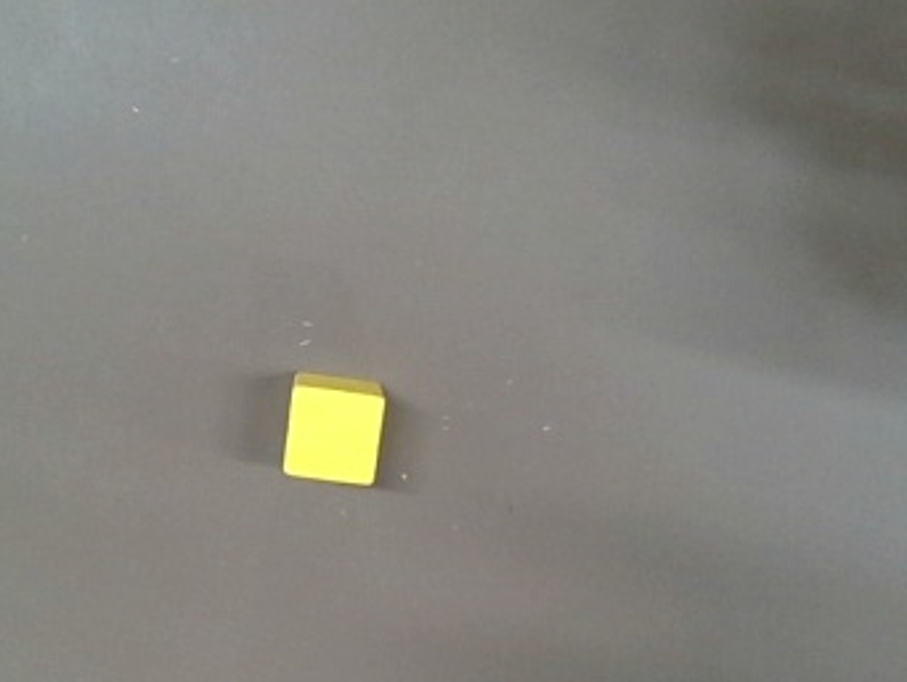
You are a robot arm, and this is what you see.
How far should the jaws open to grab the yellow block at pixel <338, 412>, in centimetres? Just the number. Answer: 4.8
